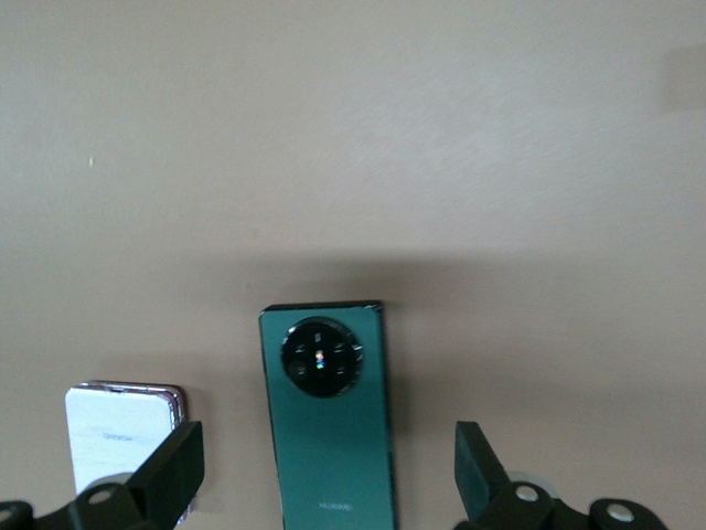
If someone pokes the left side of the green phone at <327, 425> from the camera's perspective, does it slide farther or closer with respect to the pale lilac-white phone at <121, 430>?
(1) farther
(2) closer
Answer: 1
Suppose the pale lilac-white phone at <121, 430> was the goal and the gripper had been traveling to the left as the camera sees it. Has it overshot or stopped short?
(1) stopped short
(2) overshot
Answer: 1
